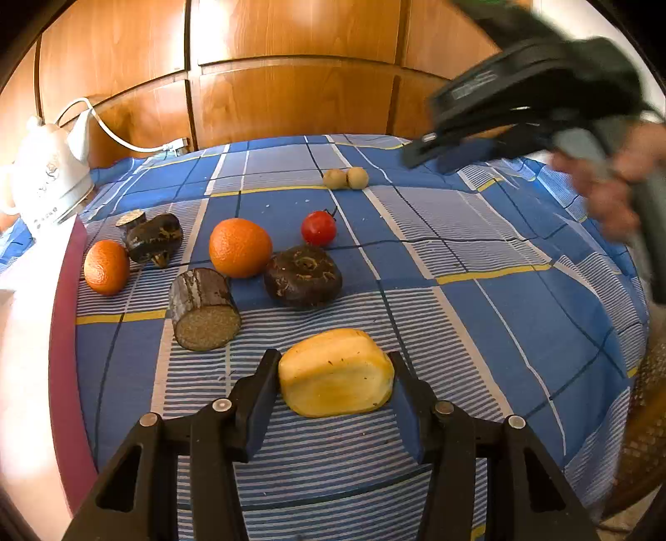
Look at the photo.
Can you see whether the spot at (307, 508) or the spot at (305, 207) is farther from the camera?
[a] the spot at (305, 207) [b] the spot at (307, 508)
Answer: a
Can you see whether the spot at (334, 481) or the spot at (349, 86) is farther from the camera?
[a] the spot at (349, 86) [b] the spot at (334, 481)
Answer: a
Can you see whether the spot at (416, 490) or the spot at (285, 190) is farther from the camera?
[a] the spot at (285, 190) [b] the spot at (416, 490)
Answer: a
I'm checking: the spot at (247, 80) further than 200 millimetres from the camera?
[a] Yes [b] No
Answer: a
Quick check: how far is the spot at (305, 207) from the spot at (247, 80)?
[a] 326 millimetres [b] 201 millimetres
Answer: a
